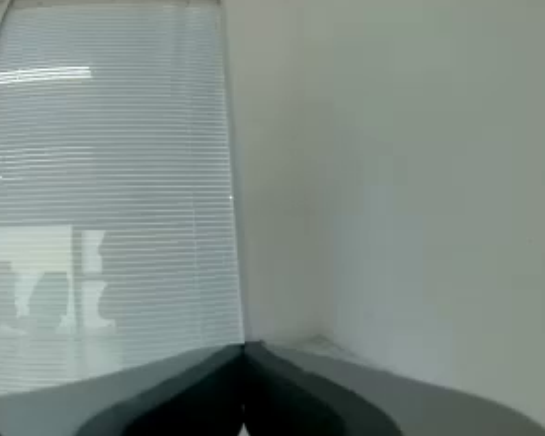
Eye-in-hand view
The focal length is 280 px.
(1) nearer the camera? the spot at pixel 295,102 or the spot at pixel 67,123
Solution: spot at pixel 67,123
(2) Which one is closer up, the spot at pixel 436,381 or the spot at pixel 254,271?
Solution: spot at pixel 436,381
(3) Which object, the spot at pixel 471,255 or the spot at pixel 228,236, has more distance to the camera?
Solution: spot at pixel 228,236
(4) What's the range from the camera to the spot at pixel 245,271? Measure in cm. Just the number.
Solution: 98.0
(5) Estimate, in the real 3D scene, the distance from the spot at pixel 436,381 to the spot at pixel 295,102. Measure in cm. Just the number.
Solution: 108.7
